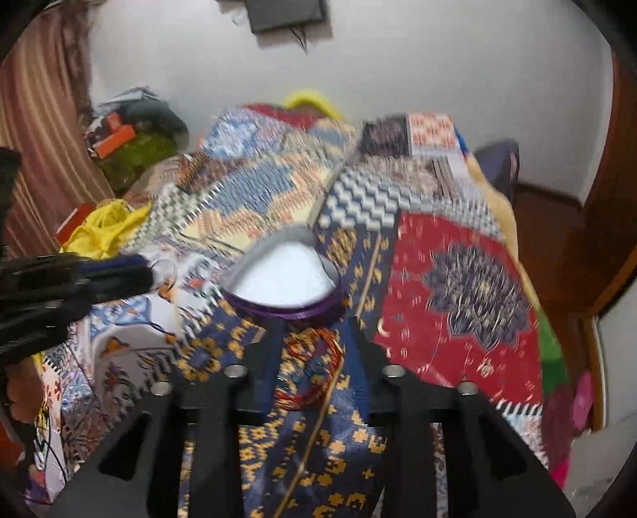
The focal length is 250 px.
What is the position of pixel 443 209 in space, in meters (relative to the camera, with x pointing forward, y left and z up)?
(0.297, -0.168, 0.067)

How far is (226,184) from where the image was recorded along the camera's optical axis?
0.353 metres

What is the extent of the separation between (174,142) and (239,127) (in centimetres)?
133.2

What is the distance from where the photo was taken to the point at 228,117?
1.884 ft

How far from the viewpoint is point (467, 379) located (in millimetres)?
133

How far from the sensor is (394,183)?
32.3cm

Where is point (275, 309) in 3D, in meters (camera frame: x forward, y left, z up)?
(0.173, 0.031, -0.036)

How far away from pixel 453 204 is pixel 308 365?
1.028 ft

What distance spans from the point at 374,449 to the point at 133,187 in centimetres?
137.4

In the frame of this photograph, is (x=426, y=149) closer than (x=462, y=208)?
No

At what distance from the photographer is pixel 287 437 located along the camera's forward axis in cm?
12.8

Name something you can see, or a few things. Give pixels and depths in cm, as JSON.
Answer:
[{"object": "cluttered shelf", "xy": [130, 139], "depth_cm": 107.5}, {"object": "yellow cloth", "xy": [104, 229], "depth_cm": 48.2}]

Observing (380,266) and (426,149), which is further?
(426,149)

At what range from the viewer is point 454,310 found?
0.571 feet

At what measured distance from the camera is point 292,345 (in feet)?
0.585

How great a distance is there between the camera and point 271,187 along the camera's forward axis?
32.1cm

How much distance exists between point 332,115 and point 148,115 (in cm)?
118.0
